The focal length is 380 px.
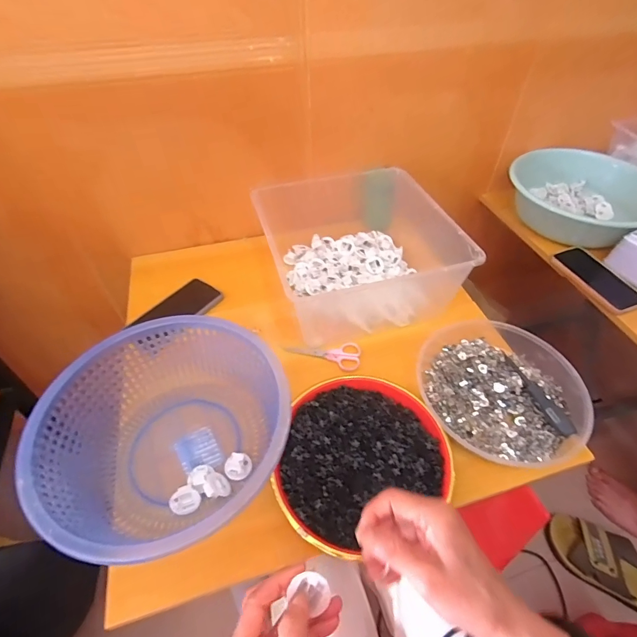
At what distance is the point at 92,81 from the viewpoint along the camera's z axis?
0.58 meters

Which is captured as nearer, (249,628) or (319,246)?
(249,628)

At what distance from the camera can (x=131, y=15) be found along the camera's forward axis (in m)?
0.53

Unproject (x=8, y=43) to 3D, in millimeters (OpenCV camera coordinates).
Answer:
(-417, -371, 510)

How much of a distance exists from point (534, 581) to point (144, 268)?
1.03 m

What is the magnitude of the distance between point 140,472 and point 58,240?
1.719 feet

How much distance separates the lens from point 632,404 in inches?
38.46

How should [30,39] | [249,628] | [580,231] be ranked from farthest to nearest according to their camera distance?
[580,231]
[30,39]
[249,628]

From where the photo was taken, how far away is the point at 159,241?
78.9 cm

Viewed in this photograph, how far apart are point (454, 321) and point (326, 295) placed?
0.22 m

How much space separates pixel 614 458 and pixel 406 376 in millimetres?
843

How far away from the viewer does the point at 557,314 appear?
105.1 cm

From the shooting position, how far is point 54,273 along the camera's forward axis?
0.80 m

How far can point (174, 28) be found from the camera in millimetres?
553

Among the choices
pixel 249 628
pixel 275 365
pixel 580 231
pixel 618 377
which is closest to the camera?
pixel 249 628

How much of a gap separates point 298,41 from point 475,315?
524 mm

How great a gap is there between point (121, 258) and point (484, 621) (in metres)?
0.82

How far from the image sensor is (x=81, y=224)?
2.435ft

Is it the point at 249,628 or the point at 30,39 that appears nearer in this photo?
the point at 249,628

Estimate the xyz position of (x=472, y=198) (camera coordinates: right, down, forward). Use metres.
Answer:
(0.390, -0.303, 0.946)

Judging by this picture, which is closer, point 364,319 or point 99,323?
point 364,319

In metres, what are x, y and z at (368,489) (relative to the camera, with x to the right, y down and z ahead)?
(0.059, 0.202, 0.454)

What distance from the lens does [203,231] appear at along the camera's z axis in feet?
2.59
